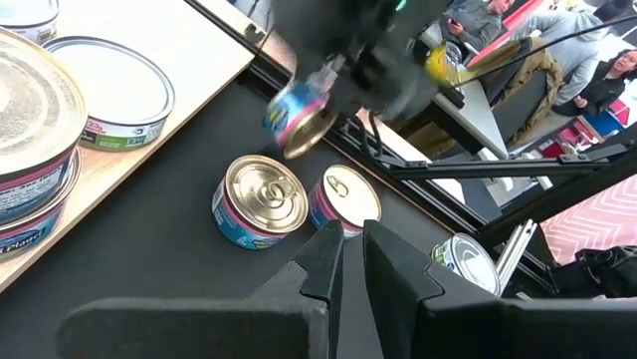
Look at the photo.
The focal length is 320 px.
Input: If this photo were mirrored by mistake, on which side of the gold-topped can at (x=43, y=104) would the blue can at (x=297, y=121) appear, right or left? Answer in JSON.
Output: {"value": "left"}
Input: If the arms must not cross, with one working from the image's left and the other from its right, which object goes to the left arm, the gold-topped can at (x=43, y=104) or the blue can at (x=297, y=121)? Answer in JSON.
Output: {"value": "the gold-topped can"}
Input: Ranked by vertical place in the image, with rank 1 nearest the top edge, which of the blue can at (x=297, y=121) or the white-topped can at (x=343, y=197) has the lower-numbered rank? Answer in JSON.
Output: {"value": "the blue can"}
